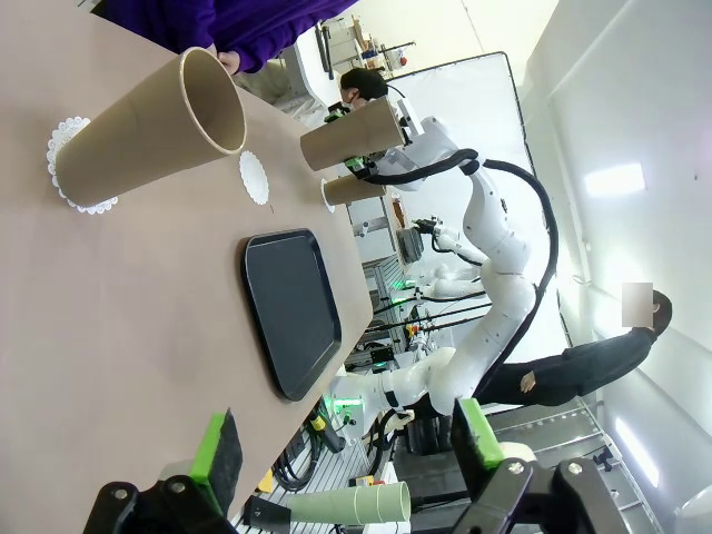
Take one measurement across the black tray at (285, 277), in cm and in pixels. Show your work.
Physical span: about 26.2 cm
Edges: (272, 234), (314, 380)
Span in the image = sqrt((314 - 272)^2 + (380 - 234)^2) = 152 px
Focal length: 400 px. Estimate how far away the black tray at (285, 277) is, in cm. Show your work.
Distance = focal length * physical span / span in the image = 400 * 26.2 / 152 = 68.9 cm
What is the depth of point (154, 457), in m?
0.31
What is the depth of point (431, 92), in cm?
320.5
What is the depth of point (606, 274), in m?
3.06
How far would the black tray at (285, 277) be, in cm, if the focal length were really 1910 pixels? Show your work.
Distance = focal length * physical span / span in the image = 1910 * 26.2 / 152 = 329.2 cm
